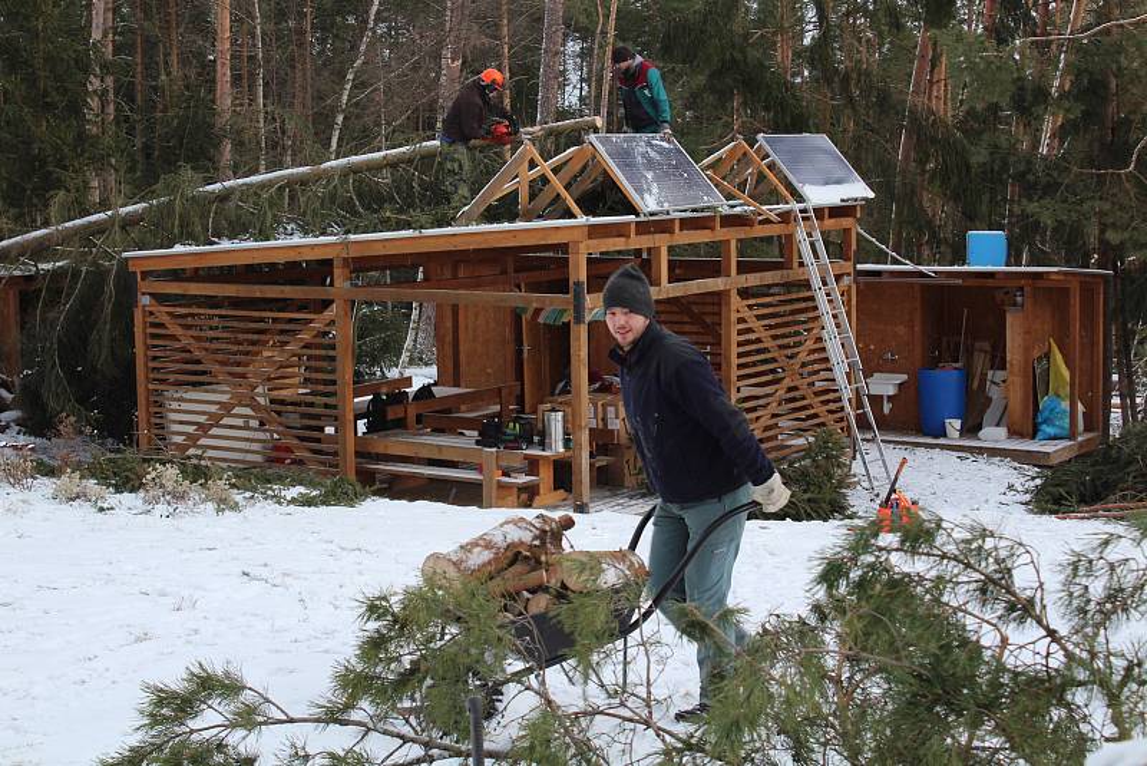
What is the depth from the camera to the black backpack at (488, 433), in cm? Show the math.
Edge pixels: (490, 415), (490, 448)
True size parallel to the image plane ≈ 30.7 cm
Size in pixels = 448 - 415 = 33 px
Focal length ≈ 1390 px
Distance = focal length * true size / size in pixels = 1390 * 30.7 / 33 = 1293.1 cm
